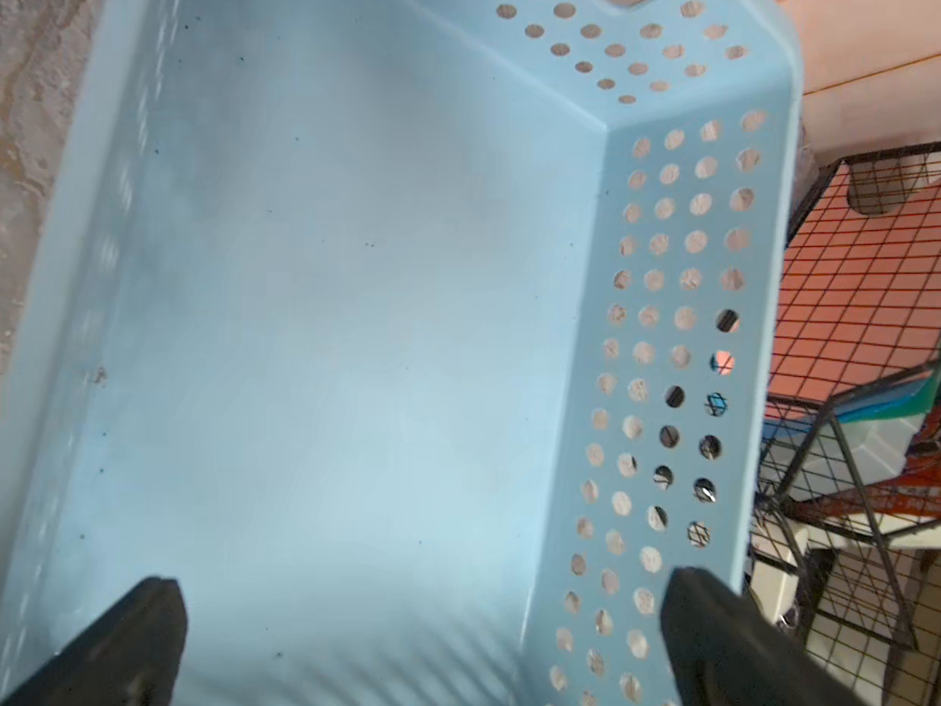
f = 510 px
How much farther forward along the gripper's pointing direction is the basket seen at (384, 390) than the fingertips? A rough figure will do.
Approx. 98 mm.
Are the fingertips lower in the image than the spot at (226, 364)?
Yes.
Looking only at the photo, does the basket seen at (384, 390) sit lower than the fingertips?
No.
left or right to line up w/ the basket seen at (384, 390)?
Left.
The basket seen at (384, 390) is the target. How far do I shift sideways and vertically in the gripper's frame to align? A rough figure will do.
Left: 15 mm, down: 29 mm.
